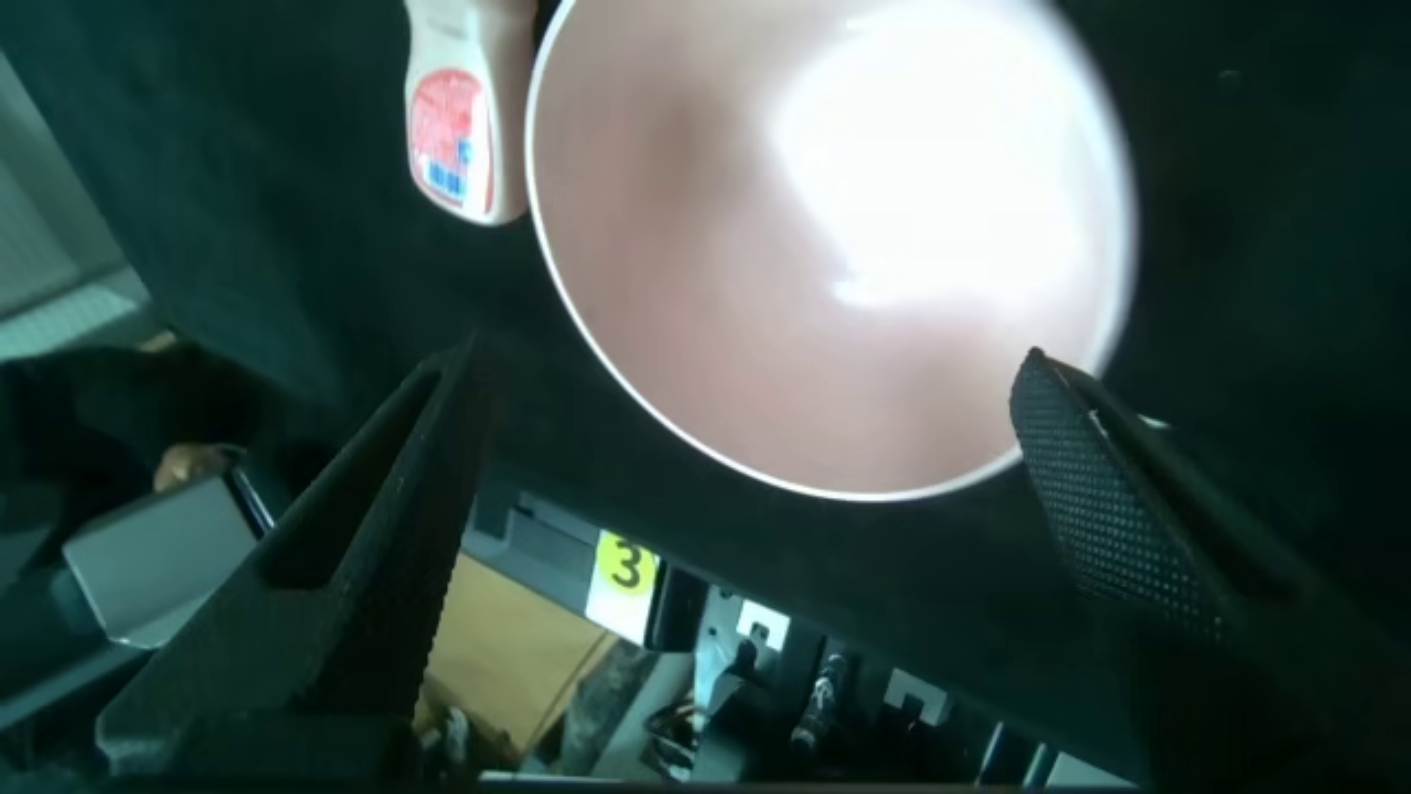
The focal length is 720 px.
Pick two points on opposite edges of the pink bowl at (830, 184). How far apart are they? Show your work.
Physical span ≈ 14.5 cm
Edge pixels: (545, 250), (1132, 250)
Span in pixels = 1132 − 545 = 587 px
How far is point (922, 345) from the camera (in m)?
0.223
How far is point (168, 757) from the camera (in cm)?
6.5
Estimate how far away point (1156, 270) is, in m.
0.193
